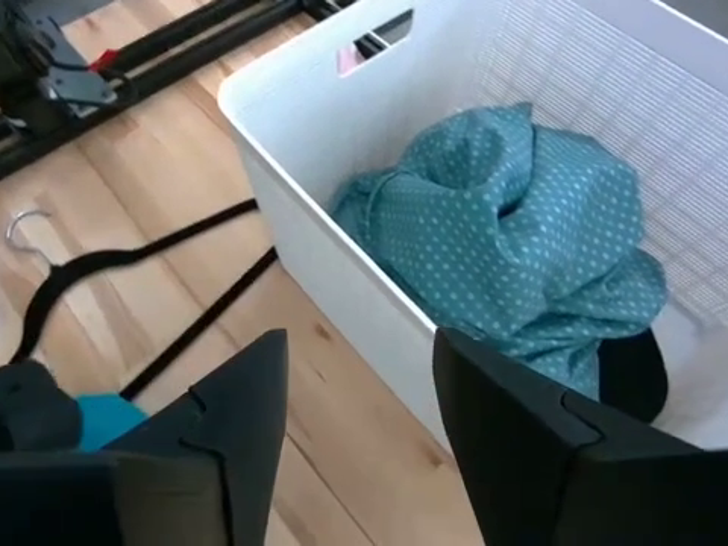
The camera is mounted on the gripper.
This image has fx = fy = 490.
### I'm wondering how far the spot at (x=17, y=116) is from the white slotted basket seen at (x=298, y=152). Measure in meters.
roughly 0.338 meters

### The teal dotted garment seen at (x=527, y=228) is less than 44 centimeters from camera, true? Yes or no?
yes

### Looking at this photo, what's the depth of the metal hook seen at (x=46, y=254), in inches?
roughly 18.9 inches

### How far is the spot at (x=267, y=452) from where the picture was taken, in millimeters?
roughly 80 millimeters

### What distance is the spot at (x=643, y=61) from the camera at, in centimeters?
roughly 38.4 centimeters

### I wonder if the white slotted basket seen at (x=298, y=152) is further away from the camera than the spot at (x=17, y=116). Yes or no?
no

